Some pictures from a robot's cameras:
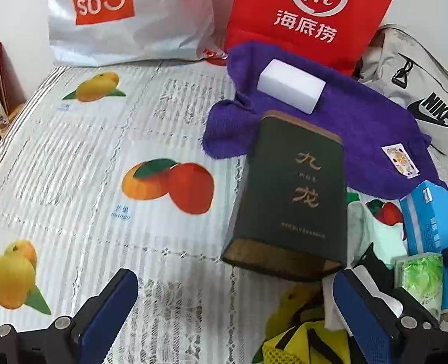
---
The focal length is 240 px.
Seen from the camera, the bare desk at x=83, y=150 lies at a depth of 21 cm.
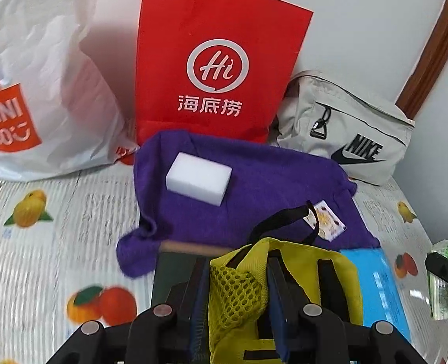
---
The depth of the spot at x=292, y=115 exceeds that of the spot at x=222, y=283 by 32 cm.
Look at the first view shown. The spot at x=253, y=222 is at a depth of 14 cm.
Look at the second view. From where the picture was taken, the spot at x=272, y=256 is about 12 cm away.
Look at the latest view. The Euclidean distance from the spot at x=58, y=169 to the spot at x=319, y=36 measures 53 cm.
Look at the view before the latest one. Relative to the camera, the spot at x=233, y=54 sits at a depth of 28 cm.
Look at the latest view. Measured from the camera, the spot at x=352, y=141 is 42 cm away.
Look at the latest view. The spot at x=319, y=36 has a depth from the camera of 42 cm.
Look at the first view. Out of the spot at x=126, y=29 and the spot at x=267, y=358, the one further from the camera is the spot at x=126, y=29.
